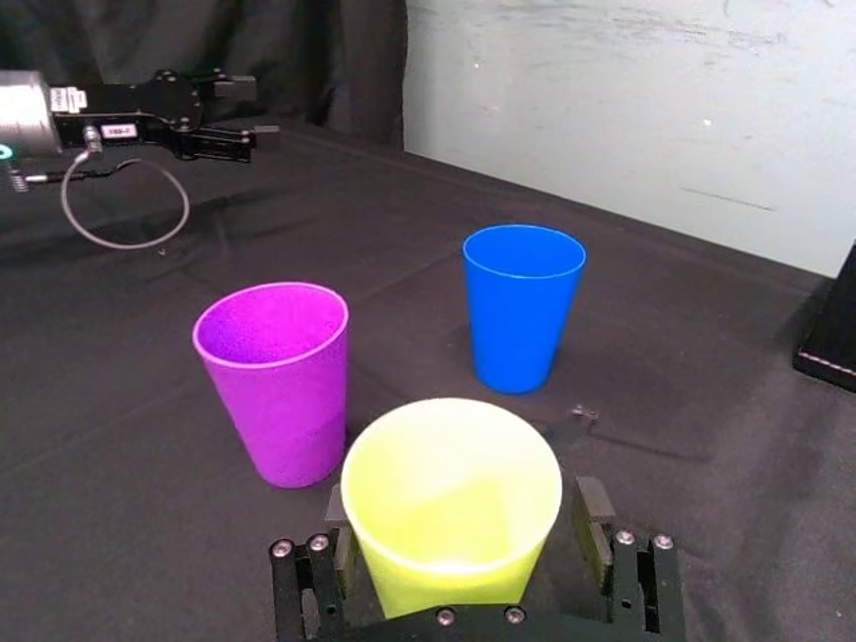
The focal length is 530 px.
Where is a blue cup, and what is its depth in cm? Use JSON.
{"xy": [532, 253], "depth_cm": 30.8}
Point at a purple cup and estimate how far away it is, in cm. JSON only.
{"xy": [272, 341], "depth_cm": 25.6}
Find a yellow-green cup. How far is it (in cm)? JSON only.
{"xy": [452, 482], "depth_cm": 19.0}
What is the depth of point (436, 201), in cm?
55.7
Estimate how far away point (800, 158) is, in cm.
60.9
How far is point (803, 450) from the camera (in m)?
0.268
